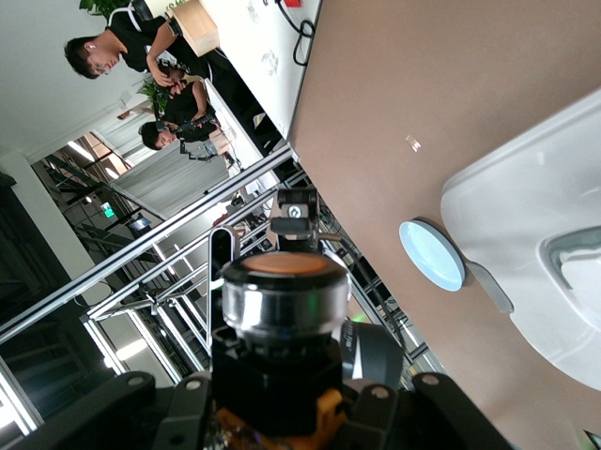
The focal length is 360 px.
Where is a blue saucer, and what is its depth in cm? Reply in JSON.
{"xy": [428, 248], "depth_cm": 78.6}
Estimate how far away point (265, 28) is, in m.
0.864
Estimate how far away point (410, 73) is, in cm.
52.9
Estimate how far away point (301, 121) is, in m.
1.030
